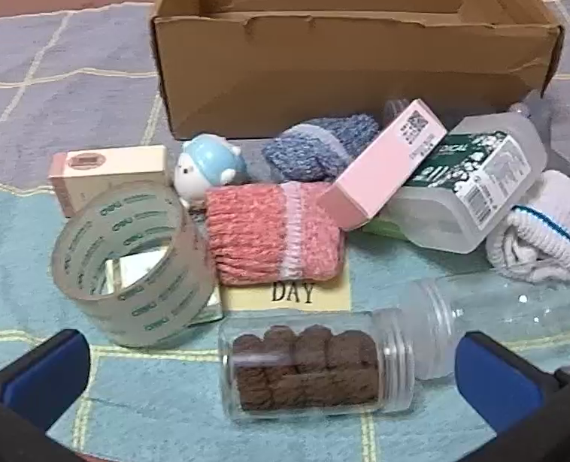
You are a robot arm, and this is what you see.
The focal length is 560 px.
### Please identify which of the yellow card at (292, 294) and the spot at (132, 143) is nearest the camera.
The yellow card at (292, 294).

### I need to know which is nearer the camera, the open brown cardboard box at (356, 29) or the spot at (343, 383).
The spot at (343, 383).

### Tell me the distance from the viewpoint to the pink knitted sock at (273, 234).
325 mm.

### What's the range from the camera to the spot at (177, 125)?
419 mm.

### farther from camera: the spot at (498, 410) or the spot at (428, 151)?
The spot at (428, 151).

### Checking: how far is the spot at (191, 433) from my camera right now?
276 mm.

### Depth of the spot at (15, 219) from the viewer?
374 mm.

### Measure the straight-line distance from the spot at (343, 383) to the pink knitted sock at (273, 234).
103 mm.

